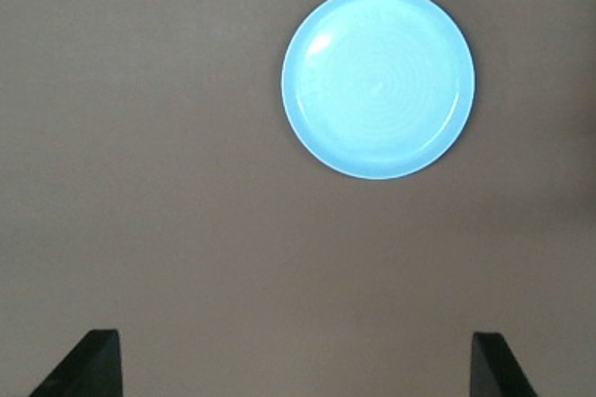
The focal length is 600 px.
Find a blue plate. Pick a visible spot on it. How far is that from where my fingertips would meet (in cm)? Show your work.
Where the fingertips would meet: pixel (295, 366), depth: about 16.4 cm
Blue plate: pixel (377, 85), depth: about 58.5 cm
Ahead = object depth - fingertip depth = 58.5 - 16.4 = 42.1 cm
Right of the fingertips: about 5.4 cm
Down from the fingertips: about -11.8 cm
Distance = sqrt(ahead^2 + right^2 + down^2) = sqrt(42.1^2 + 5.4^2 + (-11.8)^2) = 44.1 cm
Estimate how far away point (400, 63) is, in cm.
57.9
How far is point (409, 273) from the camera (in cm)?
61.3
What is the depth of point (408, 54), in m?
0.58
